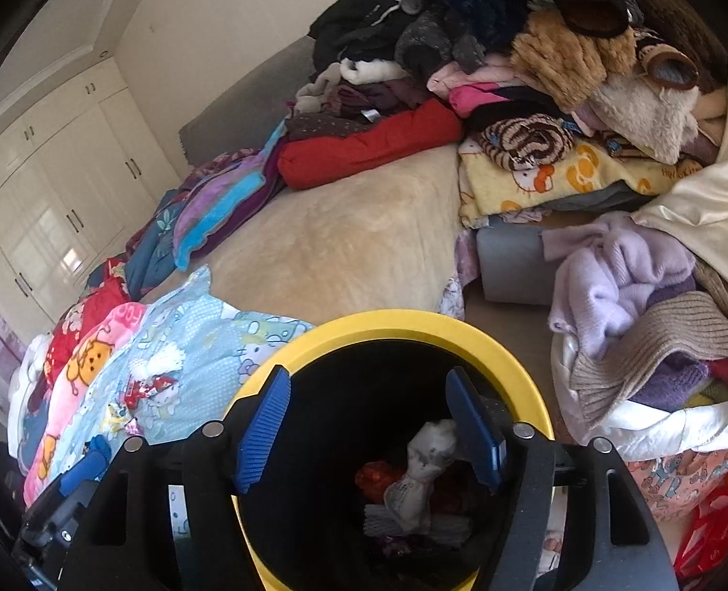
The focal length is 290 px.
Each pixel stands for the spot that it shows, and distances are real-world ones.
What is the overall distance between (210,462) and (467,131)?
83.8 cm

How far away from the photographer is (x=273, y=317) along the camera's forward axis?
0.385m

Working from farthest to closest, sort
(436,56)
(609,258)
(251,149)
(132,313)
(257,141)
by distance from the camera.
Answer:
(257,141) → (251,149) → (132,313) → (436,56) → (609,258)

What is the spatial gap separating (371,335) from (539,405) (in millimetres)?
157

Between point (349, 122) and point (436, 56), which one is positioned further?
point (349, 122)

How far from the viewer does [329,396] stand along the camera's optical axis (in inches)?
11.46

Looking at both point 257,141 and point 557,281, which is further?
point 257,141

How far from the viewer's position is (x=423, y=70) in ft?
1.740

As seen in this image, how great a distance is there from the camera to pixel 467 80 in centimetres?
50.0

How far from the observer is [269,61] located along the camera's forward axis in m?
1.190

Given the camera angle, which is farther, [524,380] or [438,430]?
[438,430]

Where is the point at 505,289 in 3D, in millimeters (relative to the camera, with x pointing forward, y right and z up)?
(691, 365, 17)

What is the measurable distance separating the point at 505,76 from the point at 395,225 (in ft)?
1.410

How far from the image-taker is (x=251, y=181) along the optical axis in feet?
2.578

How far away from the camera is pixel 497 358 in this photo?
18.8 centimetres

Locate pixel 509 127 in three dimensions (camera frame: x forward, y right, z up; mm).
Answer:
(473, 297, 346)

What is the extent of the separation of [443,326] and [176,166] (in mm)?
3294

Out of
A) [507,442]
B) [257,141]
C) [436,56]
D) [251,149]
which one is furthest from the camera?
[257,141]

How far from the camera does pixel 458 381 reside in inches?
3.82

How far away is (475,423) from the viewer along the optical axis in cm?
7.9

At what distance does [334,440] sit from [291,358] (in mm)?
128

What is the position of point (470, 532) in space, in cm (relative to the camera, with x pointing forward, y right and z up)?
(25.1, 12.9, -29.0)

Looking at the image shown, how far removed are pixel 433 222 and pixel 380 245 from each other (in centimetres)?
17.5
